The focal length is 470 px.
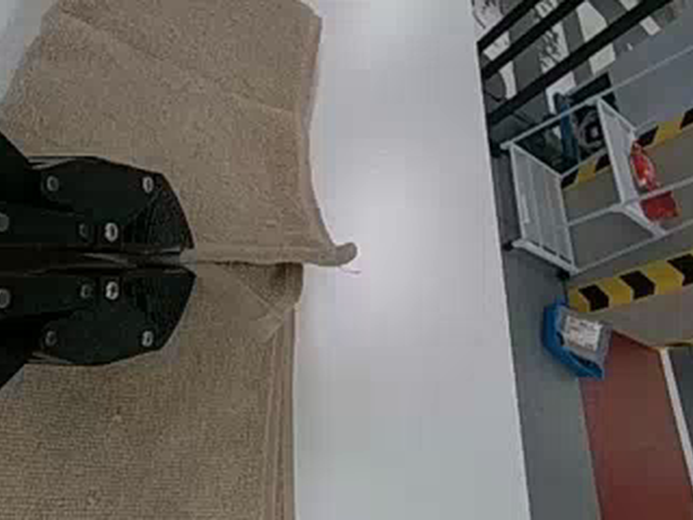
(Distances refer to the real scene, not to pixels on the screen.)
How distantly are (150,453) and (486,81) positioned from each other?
2.512 metres

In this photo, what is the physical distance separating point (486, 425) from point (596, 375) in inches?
70.73

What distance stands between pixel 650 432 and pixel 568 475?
75.9 cm

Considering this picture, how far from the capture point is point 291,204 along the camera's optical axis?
32.0 centimetres

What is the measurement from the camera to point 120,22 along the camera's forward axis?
11.87 inches

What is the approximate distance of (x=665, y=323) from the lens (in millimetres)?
2156

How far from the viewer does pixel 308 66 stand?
1.251 feet

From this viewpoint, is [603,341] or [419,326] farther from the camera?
[603,341]

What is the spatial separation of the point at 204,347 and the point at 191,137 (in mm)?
134

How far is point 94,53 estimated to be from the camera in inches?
11.10

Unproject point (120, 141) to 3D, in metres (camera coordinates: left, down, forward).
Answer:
(0.132, -0.069, 0.274)

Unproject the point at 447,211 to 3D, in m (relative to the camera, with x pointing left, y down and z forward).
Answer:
(-0.098, -0.048, 0.460)

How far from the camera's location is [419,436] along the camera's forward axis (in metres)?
0.342

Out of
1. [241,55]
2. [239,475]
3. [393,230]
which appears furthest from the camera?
[393,230]

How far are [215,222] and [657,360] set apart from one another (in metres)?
2.836

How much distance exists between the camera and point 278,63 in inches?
14.30

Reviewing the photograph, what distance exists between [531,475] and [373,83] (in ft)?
5.163

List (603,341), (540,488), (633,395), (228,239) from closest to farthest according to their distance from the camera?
(228,239) → (540,488) → (603,341) → (633,395)

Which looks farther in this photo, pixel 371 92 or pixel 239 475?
pixel 371 92

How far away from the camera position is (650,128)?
2.074 meters

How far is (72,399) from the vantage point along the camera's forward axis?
22.2 cm

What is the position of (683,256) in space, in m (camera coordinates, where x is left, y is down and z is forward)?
(-1.299, -0.013, 1.786)

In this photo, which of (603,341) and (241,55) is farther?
(603,341)
